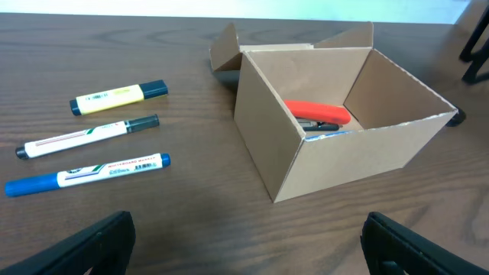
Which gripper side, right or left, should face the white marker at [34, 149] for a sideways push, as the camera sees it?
Left
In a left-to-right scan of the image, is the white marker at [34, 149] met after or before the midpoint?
Before
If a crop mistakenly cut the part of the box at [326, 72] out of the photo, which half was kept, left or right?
Left
